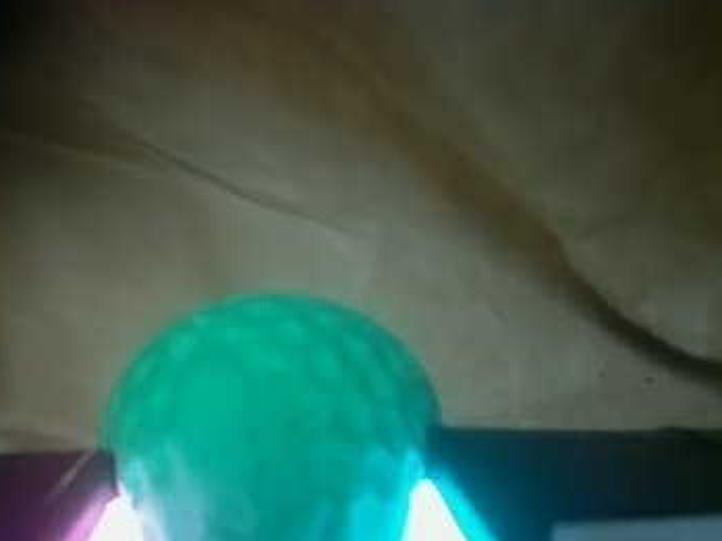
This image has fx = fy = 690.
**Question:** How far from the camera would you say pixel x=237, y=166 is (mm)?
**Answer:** about 115 millimetres

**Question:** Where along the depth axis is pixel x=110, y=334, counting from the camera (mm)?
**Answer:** about 99 millimetres

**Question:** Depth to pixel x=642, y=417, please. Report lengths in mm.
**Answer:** about 116 millimetres

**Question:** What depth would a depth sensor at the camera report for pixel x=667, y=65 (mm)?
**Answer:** about 85 millimetres

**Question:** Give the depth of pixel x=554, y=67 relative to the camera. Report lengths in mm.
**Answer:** about 85 millimetres

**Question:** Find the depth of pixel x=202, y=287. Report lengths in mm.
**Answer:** about 107 millimetres

